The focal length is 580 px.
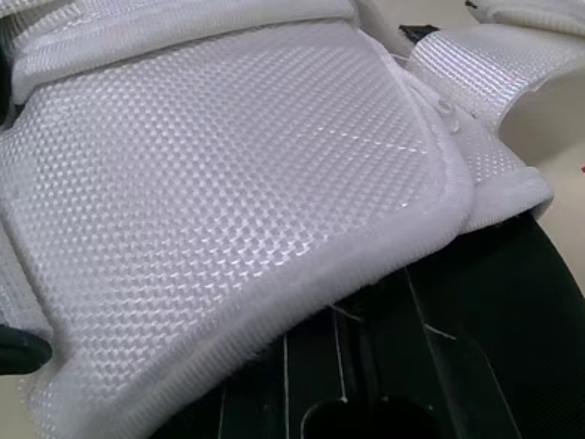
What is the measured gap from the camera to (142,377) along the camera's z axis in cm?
6.8

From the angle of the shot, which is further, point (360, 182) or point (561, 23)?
point (561, 23)

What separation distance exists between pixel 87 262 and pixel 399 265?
0.04 m

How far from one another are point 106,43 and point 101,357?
4.5cm

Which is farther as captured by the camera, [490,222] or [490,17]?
[490,17]

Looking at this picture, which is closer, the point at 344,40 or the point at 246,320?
the point at 246,320

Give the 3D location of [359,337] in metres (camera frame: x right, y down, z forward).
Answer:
(0.007, 0.013, 0.065)

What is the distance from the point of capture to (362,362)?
2.45 inches

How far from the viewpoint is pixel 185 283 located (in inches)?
2.70

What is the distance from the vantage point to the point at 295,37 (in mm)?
91

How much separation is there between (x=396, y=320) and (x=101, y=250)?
1.46 inches

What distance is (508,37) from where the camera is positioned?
0.479ft

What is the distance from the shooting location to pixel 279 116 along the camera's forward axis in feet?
0.26

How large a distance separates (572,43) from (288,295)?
0.395 feet

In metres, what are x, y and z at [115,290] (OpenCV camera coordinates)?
(-0.022, 0.009, 0.072)

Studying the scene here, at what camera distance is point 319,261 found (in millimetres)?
67

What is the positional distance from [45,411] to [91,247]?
0.073 feet

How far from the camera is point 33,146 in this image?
8.4 cm

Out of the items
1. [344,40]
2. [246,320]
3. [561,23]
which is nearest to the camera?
[246,320]

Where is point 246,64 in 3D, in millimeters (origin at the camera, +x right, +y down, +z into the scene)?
(-7, -22, 85)

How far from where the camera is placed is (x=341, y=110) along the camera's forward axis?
0.274 ft

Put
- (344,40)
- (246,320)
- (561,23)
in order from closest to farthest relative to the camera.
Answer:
(246,320) < (344,40) < (561,23)

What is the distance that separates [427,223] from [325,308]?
0.055 feet
